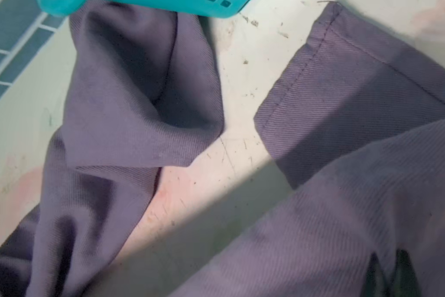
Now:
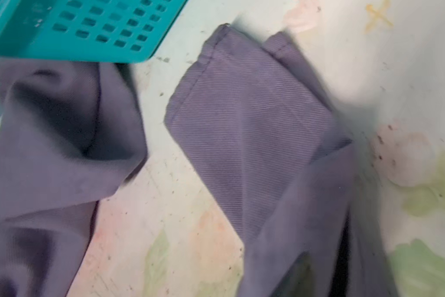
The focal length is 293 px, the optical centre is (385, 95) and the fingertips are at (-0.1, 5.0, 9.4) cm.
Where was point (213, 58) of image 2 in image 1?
[325, 40]
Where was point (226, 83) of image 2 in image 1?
[339, 69]
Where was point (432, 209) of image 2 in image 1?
out of view
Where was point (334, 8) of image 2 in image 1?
out of view
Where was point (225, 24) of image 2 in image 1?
[336, 2]
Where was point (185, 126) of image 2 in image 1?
[290, 116]
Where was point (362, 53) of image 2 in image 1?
out of view
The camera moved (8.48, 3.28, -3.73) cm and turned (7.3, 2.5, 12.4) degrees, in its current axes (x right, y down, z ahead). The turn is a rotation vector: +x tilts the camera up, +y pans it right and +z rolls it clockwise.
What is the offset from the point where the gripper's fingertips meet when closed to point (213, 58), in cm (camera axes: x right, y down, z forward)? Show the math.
Match in image 1: (325, 40)
Lens distortion: small
Corrected for the turn = (325, 40) rotated by (-7.3, -2.5, -12.4) degrees = (306, 93)
Shift in x = 306 − 213 = 93 px
Pixels from centre = 306 − 385 = -79 px
Depth = (focal length × move right − pixels from centre × move ahead) ÷ shift = (293 × 8.48 − (-79) × (-3.73)) ÷ 93 = (2484.64 − 294.67) ÷ 93 = 2189.97 ÷ 93 = 23.5 cm
Right of the camera ≈ -13.9 cm
Down from the camera ≈ -2.8 cm
From the fingertips = (right, down, depth) − fingertips = (-13.9, -2.8, 23.5) − (-0.1, 5.0, 9.4) = (-13.8, -7.8, 14.1) cm
Between the fingers? no
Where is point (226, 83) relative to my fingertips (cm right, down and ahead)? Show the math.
Match in image 1: (339, 69)
Lens distortion: small
Corrected for the turn = (339, 69) rotated by (-7.3, -2.5, -12.4) degrees = (325, 118)
Shift in x = 325 − 226 = 99 px
Pixels from centre = 325 − 385 = -60 px
Depth = (focal length × move right − pixels from centre × move ahead) ÷ shift = (293 × 8.48 − (-60) × (-3.73)) ÷ 99 = (2484.64 − 223.8) ÷ 99 = 2260.84 ÷ 99 = 22.8 cm
Right of the camera = (x − centre x) × depth ÷ focal length = (226 − 385) × 22.8 ÷ 293 = -12.4 cm
Down from the camera = (y − centre y) × depth ÷ focal length = (83 − 95) × 22.8 ÷ 293 = -0.9 cm
From the fingertips = (right, down, depth) − fingertips = (-12.4, -0.9, 22.8) − (-0.1, 5.0, 9.4) = (-12.3, -5.9, 13.4) cm
Between the fingers? no
